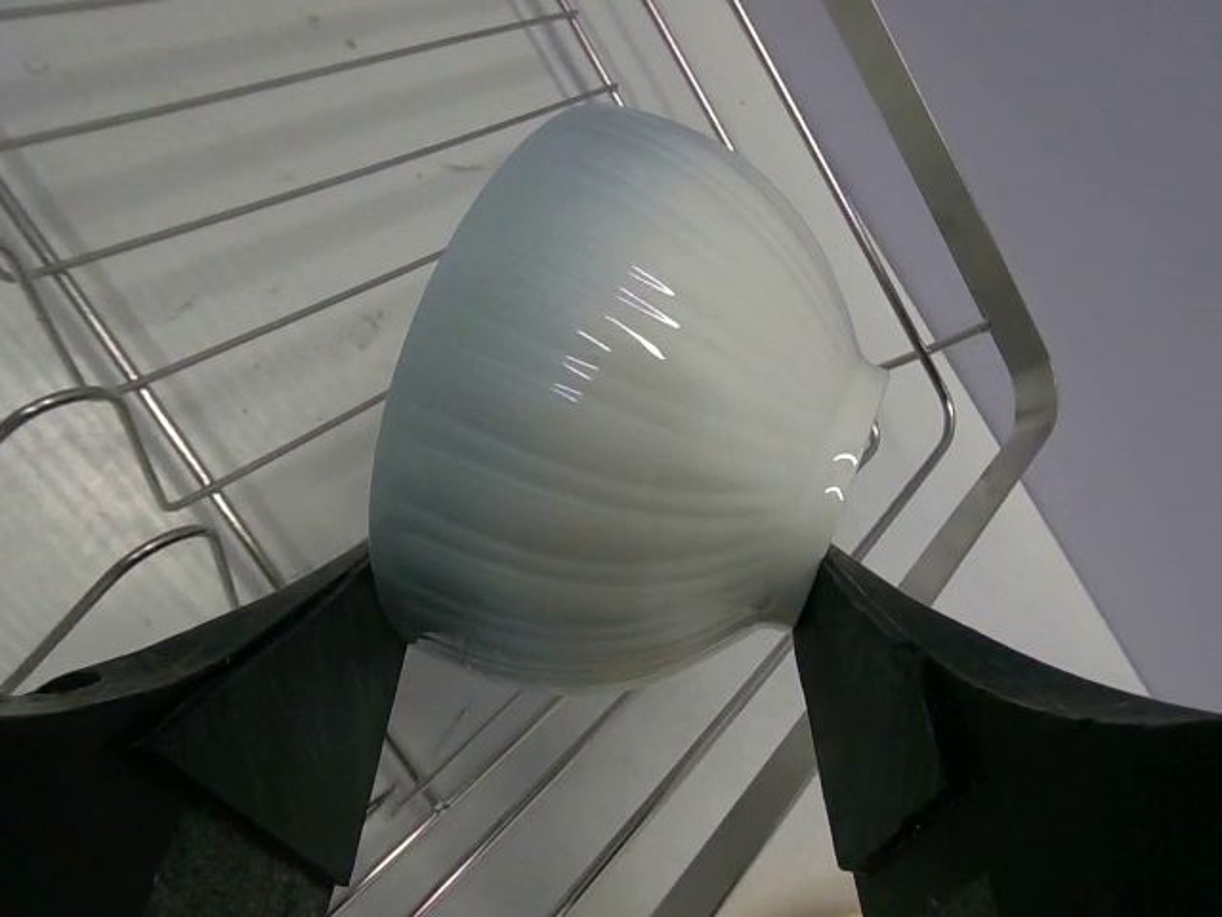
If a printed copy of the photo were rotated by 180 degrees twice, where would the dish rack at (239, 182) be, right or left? Left.
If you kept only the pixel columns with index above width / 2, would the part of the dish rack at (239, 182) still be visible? No.
